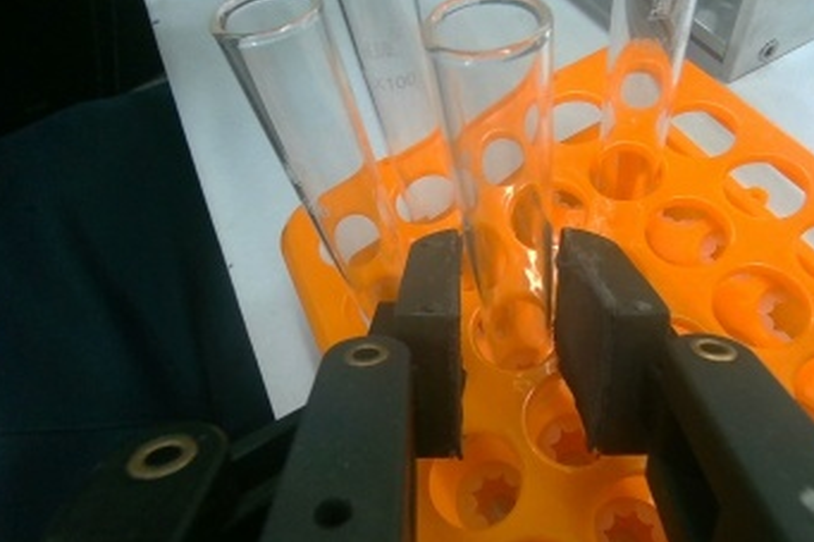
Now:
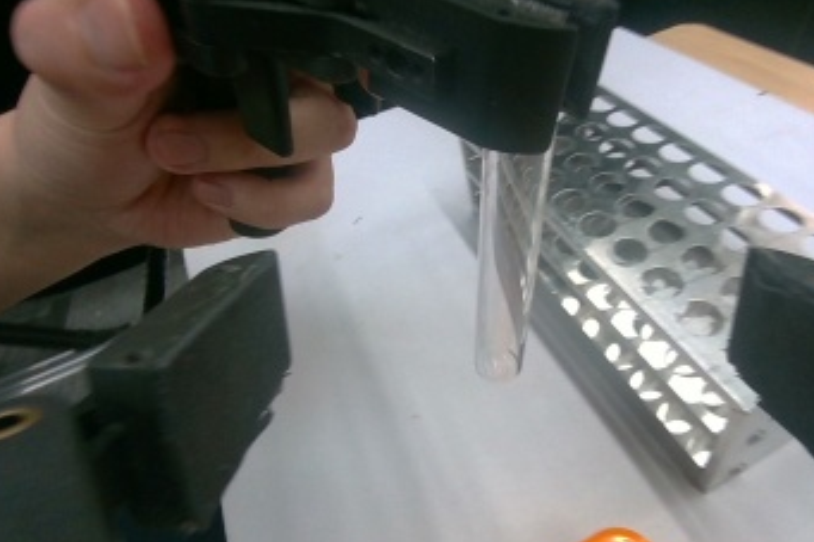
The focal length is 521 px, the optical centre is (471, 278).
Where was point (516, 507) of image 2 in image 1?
hidden
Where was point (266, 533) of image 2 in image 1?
[239, 164]
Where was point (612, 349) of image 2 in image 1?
out of view
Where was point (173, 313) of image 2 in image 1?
on the gripper
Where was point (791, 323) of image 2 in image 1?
on the gripper
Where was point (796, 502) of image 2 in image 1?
out of view
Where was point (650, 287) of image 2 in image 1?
out of view
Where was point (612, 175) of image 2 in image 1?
out of view
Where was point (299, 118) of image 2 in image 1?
out of view
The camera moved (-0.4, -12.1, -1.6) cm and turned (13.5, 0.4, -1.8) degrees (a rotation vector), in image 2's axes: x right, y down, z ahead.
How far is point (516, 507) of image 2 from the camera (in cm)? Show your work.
In image 1: hidden, so can't triangulate
Depth by eye: about 23.8 cm
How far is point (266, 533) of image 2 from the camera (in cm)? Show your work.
In image 1: (239, 164)
Lens distortion: small
Without the rotation = (239, 164) rotated by (-13.5, -0.4, 1.8) degrees = (242, 281)
Disparity in y = 281 - 533 = -252 px
Pixels from centre = 281 - 278 = 3 px
Depth = (focal length * move down - pixels from centre * move ahead) / disparity = (521 * (-12.1) - 3 * (-1.6)) / (-252) = (-6304.1 - (-4.8)) / (-252) = -6299.3 / (-252) = 25.0 cm
